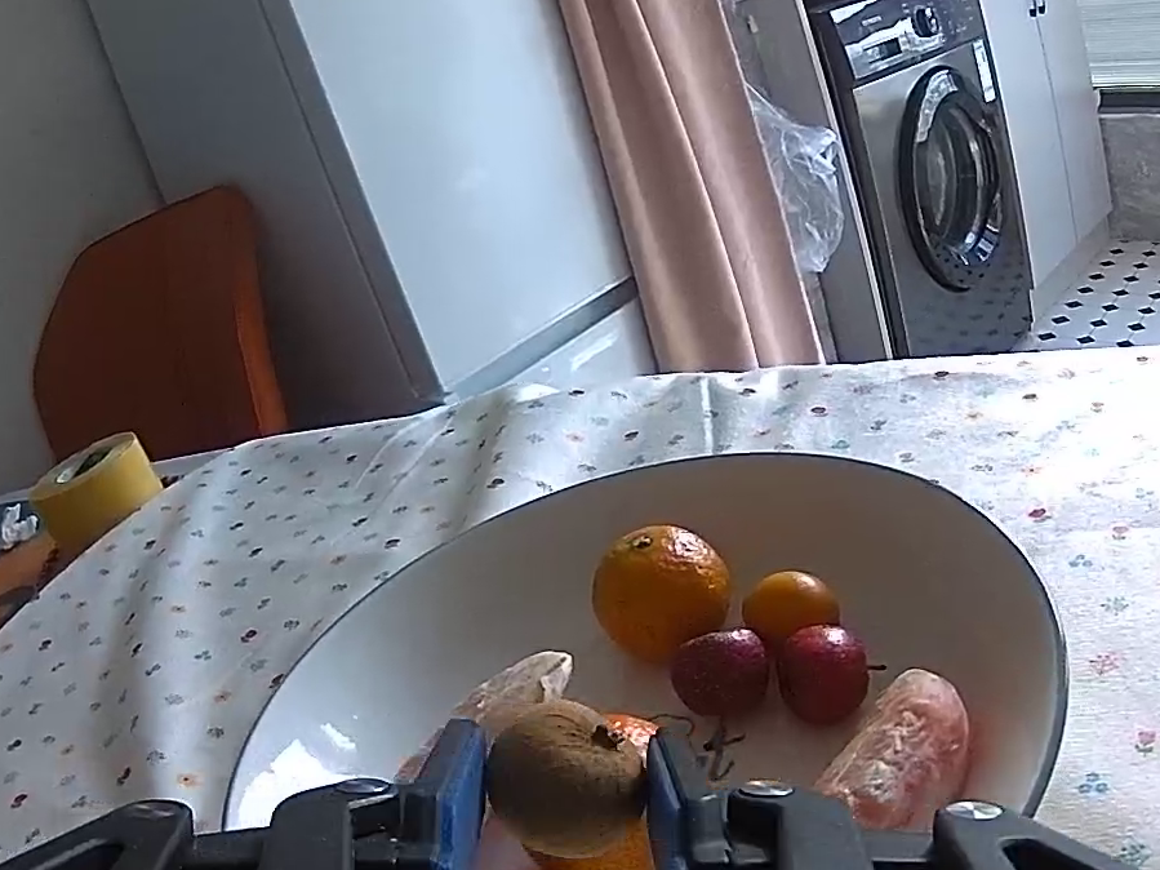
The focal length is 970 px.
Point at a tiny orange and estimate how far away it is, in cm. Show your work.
Location: (790, 602)
Endpoints: (744, 624), (830, 588)
Apparent span = √((830 - 744)² + (624 - 588)²) = 93 px
Real span ≈ 2.5 cm
Depth = focal length · real span / apparent span = 970 · 2.5 / 93 = 26.1 cm
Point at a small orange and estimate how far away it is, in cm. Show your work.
Location: (661, 585)
Endpoints: (603, 628), (715, 552)
Apparent span = √((715 - 603)² + (628 - 552)²) = 135 px
Real span ≈ 3.8 cm
Depth = focal length · real span / apparent span = 970 · 3.8 / 135 = 27.3 cm
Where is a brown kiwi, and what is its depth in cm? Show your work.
Location: (560, 771)
Endpoints: (509, 725), (620, 835)
Apparent span = √((620 - 509)² + (835 - 725)²) = 156 px
Real span ≈ 2.1 cm
Depth = focal length · real span / apparent span = 970 · 2.1 / 156 = 13.1 cm
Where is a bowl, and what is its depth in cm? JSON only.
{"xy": [933, 585], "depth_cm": 23.3}
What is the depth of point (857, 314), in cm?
154.2
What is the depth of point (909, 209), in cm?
156.3
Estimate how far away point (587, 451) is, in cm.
42.5
